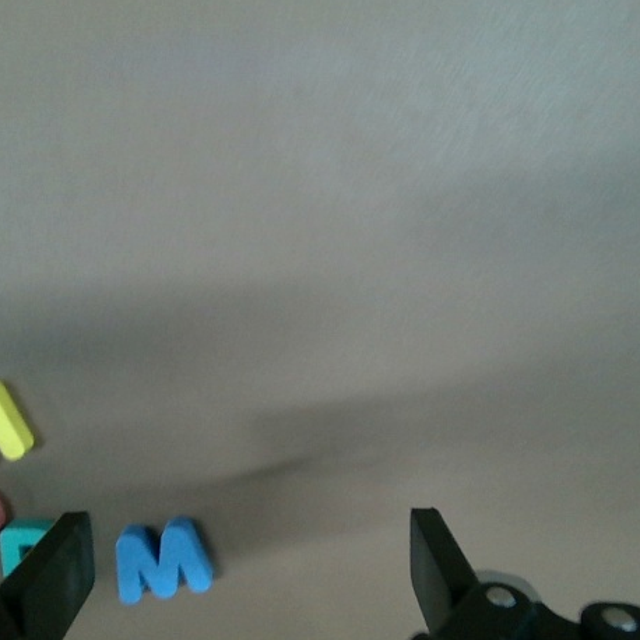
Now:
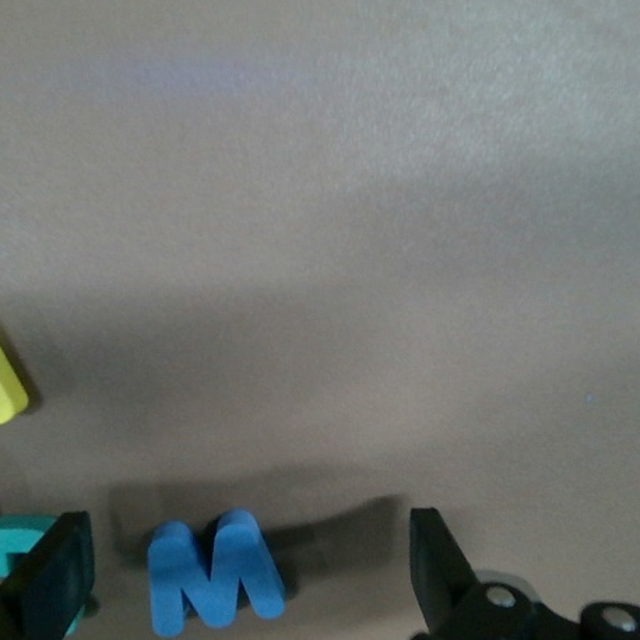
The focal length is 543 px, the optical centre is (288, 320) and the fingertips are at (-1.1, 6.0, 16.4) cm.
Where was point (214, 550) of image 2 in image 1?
[161, 546]
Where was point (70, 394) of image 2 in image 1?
[64, 435]
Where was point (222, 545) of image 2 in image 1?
[167, 542]
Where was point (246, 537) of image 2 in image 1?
[184, 536]
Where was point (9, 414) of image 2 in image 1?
[21, 452]
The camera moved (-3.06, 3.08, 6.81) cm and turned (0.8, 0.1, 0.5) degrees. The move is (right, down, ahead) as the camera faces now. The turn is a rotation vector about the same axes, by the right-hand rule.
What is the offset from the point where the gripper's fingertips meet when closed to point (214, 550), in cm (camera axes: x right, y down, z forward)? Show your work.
In image 1: (161, 546)
Lens distortion: small
With the camera's turn undone = (161, 546) rotated by (-0.8, -0.1, -0.5) degrees = (161, 556)
Disparity in x = 161 - 214 = -53 px
Pixels from centre = 161 - 288 = -127 px
Depth = (focal length × move right - pixels from centre × move ahead) / disparity = (543 × (-3.06) - (-127) × 6.81) / (-53) = (-1661.58 - (-864.87)) / (-53) = -796.71 / (-53) = 15.0 cm
Right of the camera = (x - centre x) × depth / focal length = (214 - 288) × 15.0 / 543 = -2.0 cm
Down from the camera = (y - centre y) × depth / focal length = (550 - 320) × 15.0 / 543 = 6.4 cm
From the fingertips = (right, down, depth) - fingertips = (-2.0, 6.4, 15.0) - (-1.1, 6.0, 16.4) = (-0.9, 0.4, -1.4) cm
Between the fingers? yes
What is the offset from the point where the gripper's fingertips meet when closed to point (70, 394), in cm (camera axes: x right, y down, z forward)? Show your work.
In image 1: (64, 435)
Lens distortion: small
With the camera's turn undone = (64, 435) rotated by (-0.8, -0.1, -0.5) degrees = (63, 445)
Disparity in y = 445 - 394 = 51 px
Pixels from centre = 445 - 320 = 125 px
Depth = (focal length × move down - pixels from centre × move ahead) / disparity = (543 × 3.08 - 125 × 6.81) / 51 = (1672.44 - 851.25) / 51 = 821.19 / 51 = 16.1 cm
Right of the camera = (x - centre x) × depth / focal length = (70 - 288) × 16.1 / 543 = -6.5 cm
Down from the camera = (y - centre y) × depth / focal length = (394 - 320) × 16.1 / 543 = 2.2 cm
From the fingertips = (right, down, depth) - fingertips = (-6.5, 2.2, 16.1) - (-1.1, 6.0, 16.4) = (-5.4, -3.8, -0.3) cm
Between the fingers? no
